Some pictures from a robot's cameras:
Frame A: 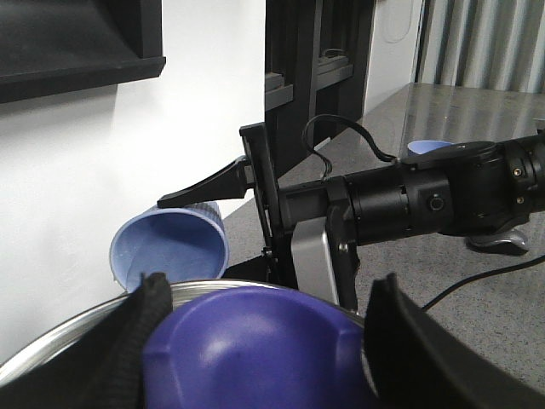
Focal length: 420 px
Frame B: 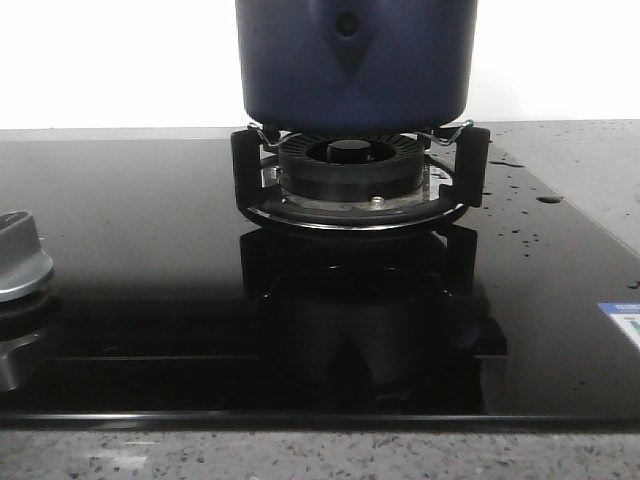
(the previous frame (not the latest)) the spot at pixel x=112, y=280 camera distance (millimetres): 578
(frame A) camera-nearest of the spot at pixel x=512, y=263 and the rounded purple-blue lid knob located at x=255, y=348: rounded purple-blue lid knob located at x=255, y=348
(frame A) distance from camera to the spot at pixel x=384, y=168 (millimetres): 322
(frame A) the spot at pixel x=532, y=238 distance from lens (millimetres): 795
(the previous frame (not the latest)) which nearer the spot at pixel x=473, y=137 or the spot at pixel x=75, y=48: spot at pixel x=75, y=48
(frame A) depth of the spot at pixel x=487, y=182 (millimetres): 292
